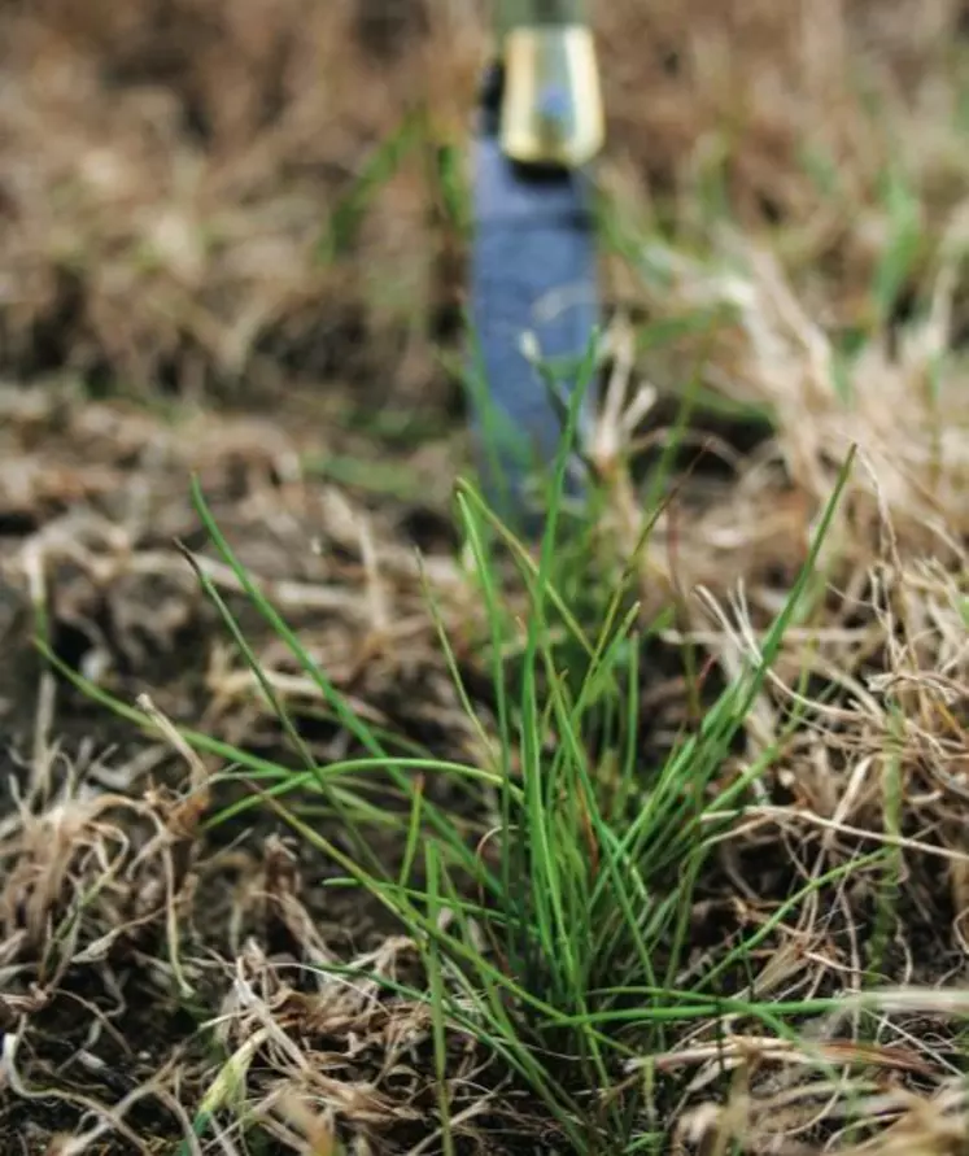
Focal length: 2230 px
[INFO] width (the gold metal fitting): 1.5 cm
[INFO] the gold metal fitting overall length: 2.1 cm
